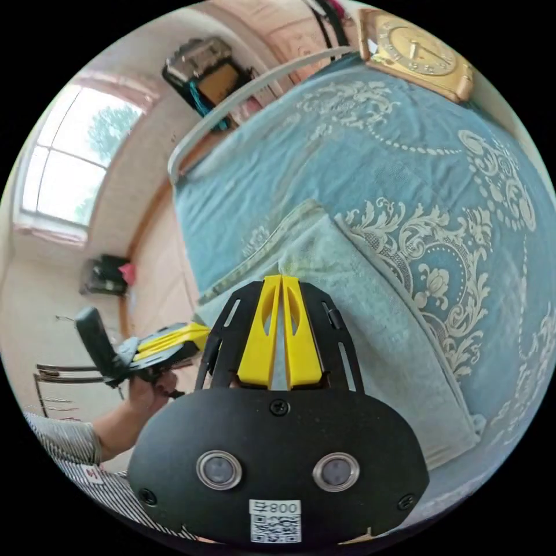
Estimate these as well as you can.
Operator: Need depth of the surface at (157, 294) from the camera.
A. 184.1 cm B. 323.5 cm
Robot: A
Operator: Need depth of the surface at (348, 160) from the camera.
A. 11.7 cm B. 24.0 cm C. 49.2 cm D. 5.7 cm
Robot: B
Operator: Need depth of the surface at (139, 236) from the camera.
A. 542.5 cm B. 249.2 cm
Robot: B
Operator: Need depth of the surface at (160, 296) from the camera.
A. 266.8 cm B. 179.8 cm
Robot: B
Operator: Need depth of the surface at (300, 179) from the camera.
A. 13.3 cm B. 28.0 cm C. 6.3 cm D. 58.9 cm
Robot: B
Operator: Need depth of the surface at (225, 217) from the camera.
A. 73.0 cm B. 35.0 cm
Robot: B
